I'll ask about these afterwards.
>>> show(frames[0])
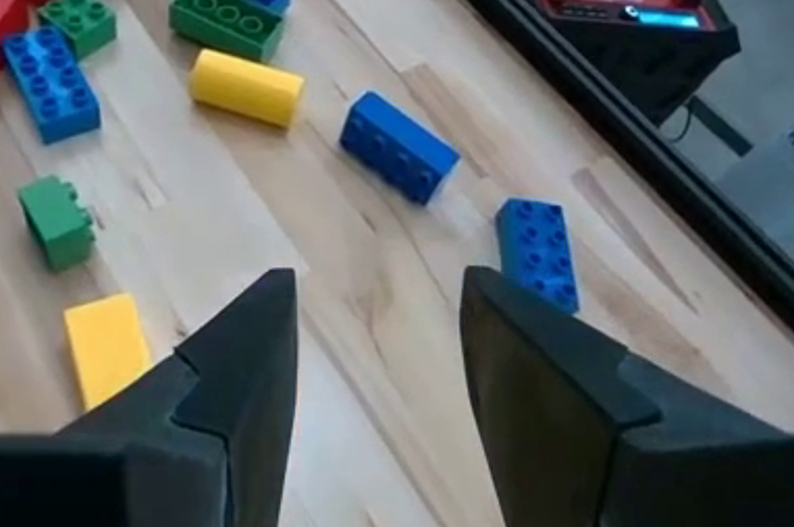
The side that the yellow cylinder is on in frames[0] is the left.
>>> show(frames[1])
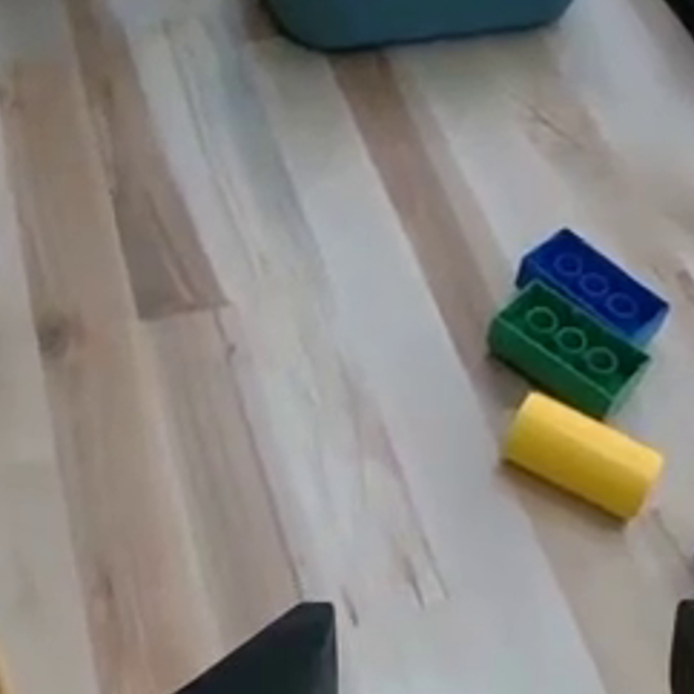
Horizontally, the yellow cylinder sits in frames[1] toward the right.
